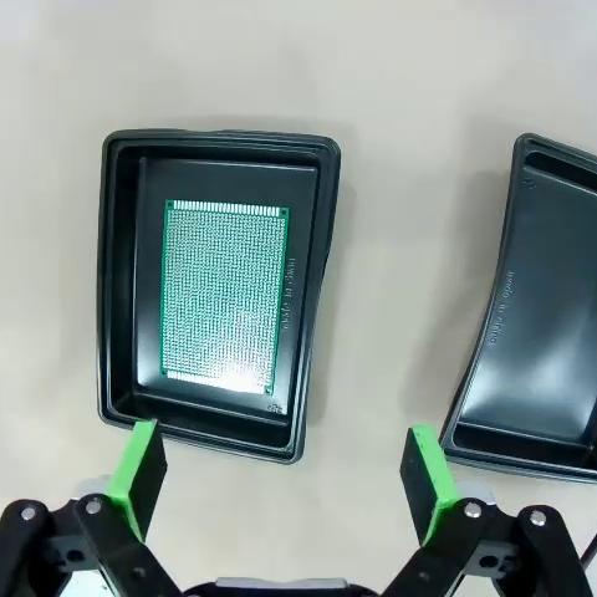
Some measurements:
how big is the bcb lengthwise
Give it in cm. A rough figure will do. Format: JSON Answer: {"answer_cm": 12}
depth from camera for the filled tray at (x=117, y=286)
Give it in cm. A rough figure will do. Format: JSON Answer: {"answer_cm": 27}
